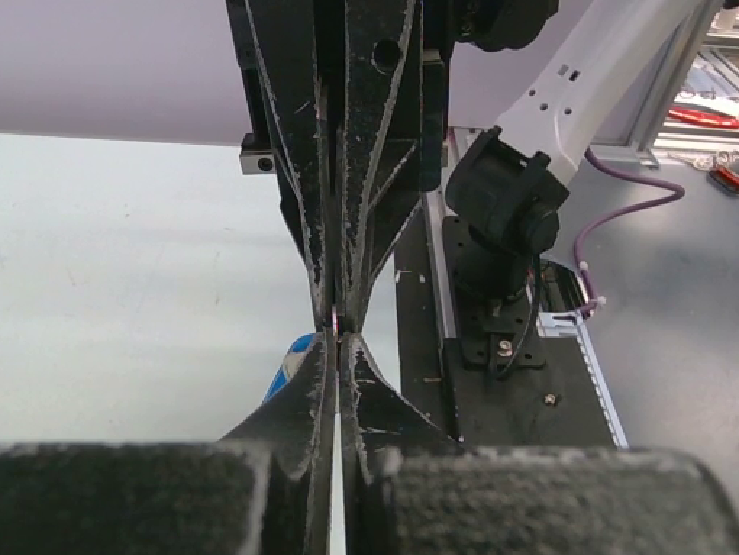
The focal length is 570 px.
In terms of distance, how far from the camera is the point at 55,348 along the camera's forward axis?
453mm

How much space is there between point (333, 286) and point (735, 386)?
0.469 meters

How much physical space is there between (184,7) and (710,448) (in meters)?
0.689

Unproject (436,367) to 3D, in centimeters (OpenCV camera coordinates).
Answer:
(5.7, 7.7, 49.0)

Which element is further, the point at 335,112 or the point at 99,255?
the point at 99,255

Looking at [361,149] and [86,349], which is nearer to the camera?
[361,149]

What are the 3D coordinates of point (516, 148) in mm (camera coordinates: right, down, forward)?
(111, -98, 435)

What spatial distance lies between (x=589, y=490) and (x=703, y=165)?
85.4 centimetres

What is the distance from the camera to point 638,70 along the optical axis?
421 mm

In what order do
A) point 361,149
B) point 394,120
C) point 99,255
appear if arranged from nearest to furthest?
1. point 361,149
2. point 394,120
3. point 99,255

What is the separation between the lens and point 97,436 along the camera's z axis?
400 millimetres

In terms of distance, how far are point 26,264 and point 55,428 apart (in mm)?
195

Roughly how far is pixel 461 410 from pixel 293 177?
328 mm

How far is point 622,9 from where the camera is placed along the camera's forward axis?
40.5cm

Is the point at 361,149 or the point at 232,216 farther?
the point at 232,216

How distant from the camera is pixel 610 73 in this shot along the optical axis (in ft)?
1.350

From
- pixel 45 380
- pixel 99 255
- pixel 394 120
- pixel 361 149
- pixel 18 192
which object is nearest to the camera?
pixel 361 149

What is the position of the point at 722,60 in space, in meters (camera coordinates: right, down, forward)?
(0.644, -0.398, 1.055)

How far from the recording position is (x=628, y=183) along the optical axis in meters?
0.712

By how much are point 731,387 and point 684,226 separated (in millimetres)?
230

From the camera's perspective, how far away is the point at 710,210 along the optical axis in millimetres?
683

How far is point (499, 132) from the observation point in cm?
44.7

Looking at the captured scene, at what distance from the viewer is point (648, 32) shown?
404 mm
